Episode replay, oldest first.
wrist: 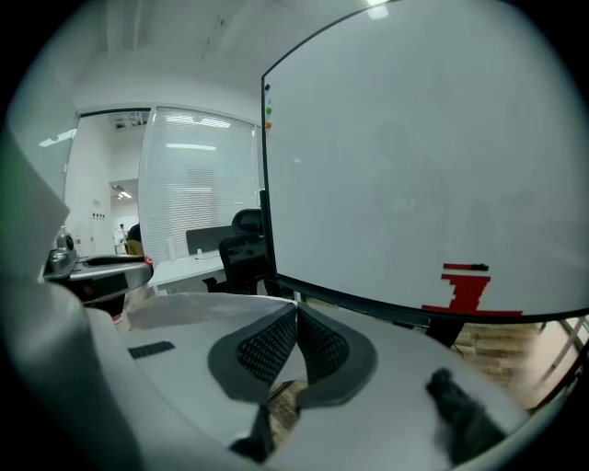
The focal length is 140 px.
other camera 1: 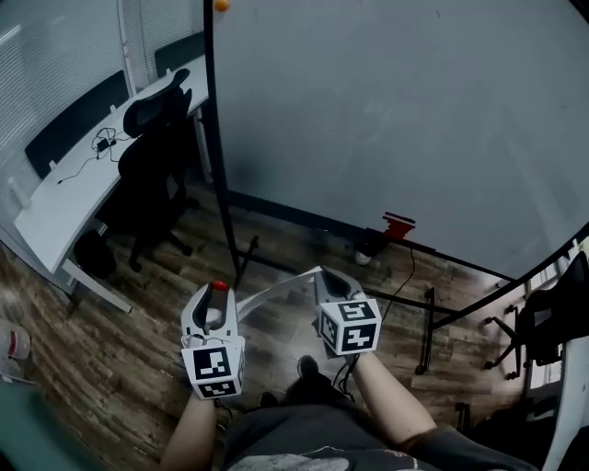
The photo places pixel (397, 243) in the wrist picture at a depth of 23.6 cm.
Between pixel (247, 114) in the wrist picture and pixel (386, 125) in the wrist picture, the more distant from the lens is pixel (247, 114) in the wrist picture.
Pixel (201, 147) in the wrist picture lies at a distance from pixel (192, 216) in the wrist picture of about 77.2 cm.
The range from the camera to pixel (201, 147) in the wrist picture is 119.4 cm.
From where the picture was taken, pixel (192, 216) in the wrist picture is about 121.2 cm away.
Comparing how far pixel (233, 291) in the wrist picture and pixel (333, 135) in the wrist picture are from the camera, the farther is pixel (233, 291) in the wrist picture.
